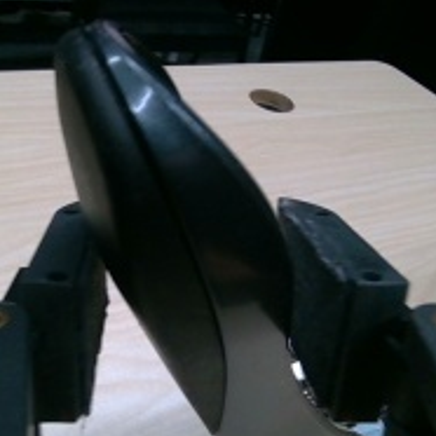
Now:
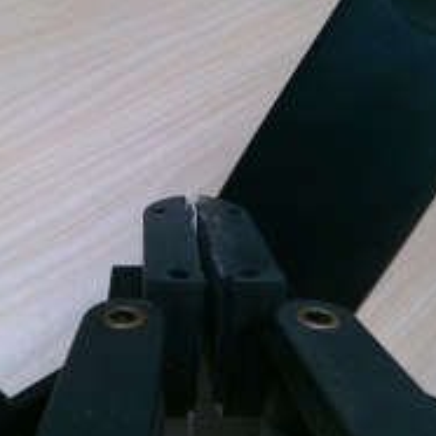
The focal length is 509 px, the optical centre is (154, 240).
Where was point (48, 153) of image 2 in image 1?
hidden
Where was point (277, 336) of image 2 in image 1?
on the gripper
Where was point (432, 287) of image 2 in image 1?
out of view
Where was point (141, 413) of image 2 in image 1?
on the gripper
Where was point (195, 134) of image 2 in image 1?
hidden
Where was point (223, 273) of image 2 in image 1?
on the gripper
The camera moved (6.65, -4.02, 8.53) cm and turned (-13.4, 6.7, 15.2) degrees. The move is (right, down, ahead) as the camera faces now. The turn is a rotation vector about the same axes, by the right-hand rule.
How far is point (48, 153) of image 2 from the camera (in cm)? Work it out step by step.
In image 1: hidden, so can't triangulate
Depth ~ 27.2 cm
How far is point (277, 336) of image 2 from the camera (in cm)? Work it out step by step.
In image 1: it moves with the camera, so can't triangulate
Depth ~ 7.4 cm
